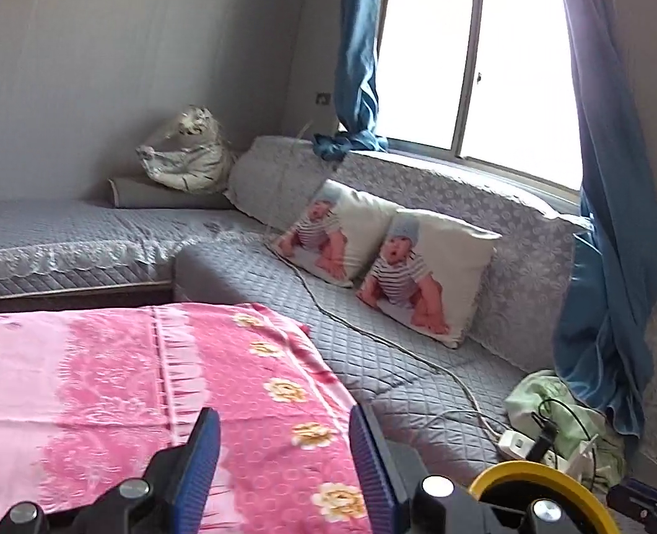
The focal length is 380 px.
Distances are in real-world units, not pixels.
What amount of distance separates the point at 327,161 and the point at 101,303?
1.20 m

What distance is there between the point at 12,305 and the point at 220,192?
139.7cm

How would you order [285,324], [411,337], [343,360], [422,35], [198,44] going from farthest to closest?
[198,44], [422,35], [411,337], [343,360], [285,324]

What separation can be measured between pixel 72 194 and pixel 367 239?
1715mm

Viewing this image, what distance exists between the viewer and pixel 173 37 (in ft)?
6.22

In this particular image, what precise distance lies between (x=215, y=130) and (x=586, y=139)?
1878 mm

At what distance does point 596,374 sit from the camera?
2.368 feet

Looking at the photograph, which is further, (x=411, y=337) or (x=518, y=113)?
(x=518, y=113)

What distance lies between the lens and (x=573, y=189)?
1390mm

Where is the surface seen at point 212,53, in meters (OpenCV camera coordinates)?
(-0.687, -1.403, 2.100)

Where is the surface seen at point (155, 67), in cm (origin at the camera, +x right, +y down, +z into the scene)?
(-98.5, -124.6, 190.5)

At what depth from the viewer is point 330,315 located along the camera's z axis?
1.01 metres

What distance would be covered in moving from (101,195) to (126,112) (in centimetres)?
52.3

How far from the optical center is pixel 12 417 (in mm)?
266

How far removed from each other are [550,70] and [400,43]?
91.4cm

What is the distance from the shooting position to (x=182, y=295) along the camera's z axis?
1.28m

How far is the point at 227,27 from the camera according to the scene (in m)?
2.08

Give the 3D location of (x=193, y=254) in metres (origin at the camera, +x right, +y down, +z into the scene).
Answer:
(-0.477, -0.051, 1.300)

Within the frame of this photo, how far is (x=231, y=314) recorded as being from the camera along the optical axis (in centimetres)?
57.8

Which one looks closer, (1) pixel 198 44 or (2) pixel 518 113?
(2) pixel 518 113

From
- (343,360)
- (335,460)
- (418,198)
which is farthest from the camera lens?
(418,198)

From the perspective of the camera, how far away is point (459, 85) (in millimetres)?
1735
